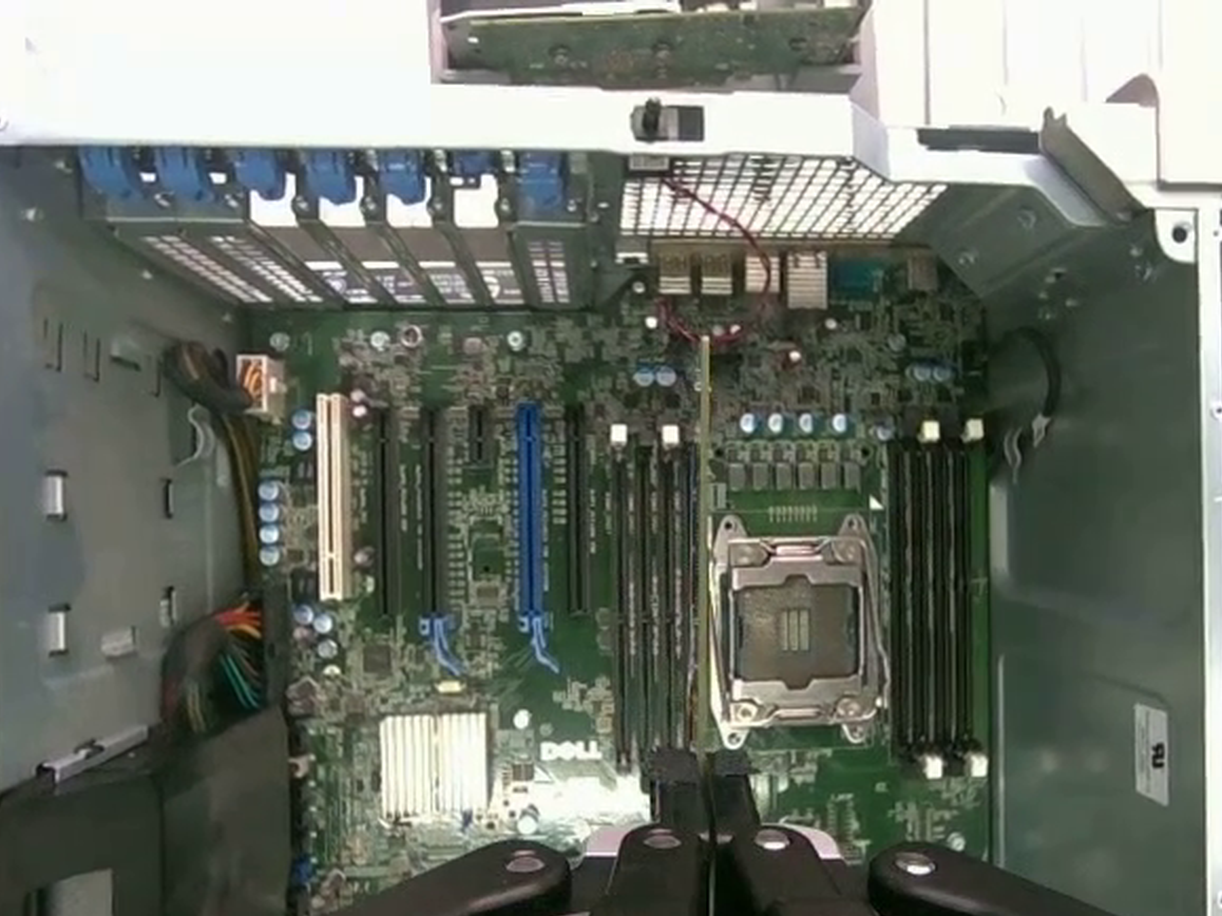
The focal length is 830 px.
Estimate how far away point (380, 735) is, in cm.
35.1
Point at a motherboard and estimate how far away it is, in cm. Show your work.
Location: (570, 543)
Endpoints: (290, 611), (983, 546)
Apparent size = √((983 − 290)² + (611 − 546)²) = 696 px
Real size ≈ 30.6 cm
Distance from the camera = focal length × real size ÷ apparent size = 830 × 30.6 ÷ 696 = 36.5 cm
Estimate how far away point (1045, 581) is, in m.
0.339
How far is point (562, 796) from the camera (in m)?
0.364
